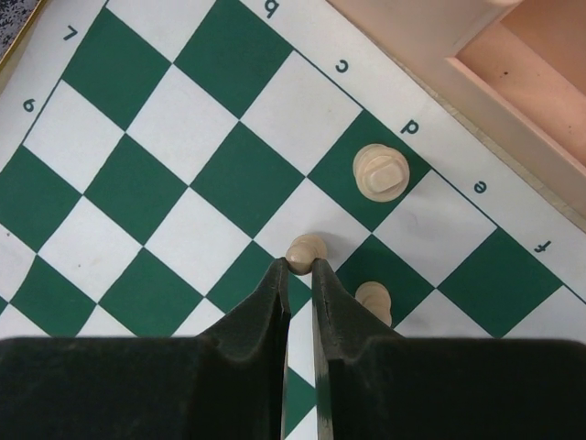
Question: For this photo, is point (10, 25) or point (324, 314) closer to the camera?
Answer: Point (324, 314).

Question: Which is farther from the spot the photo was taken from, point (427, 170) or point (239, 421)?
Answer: Point (427, 170).

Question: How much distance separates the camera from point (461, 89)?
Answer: 13.3 cm.

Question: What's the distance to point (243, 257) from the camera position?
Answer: 18.0 cm.

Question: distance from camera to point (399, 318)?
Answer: 17.5 cm.

